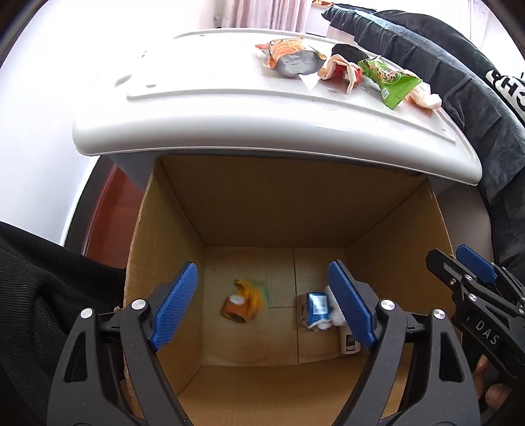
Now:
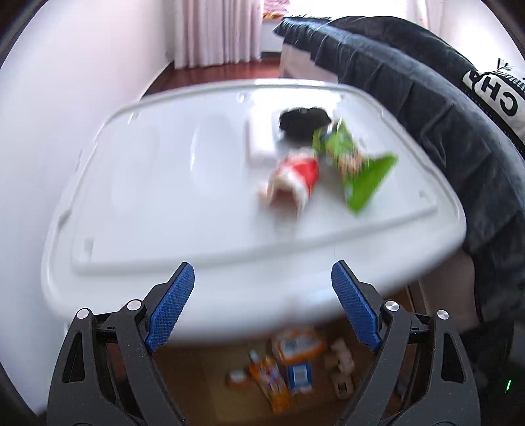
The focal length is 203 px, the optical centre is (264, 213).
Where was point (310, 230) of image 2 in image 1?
[356, 102]
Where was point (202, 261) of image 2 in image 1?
[269, 93]
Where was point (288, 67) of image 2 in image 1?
hidden
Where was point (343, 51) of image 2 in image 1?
[385, 35]
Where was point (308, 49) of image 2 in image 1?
[353, 33]
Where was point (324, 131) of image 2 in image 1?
[366, 59]
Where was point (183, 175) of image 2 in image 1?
[253, 60]
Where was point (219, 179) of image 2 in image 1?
hidden
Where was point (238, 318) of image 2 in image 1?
[299, 121]
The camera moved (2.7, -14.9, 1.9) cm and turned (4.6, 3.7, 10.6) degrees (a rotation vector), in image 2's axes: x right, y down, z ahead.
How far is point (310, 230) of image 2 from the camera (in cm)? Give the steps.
In image 1: (356, 102)
Lens distortion: too large to triangulate
Estimated depth ≈ 19.3 cm
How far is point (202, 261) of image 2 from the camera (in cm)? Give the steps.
In image 1: (269, 93)
Lens distortion: too large to triangulate
Estimated depth ≈ 17.1 cm
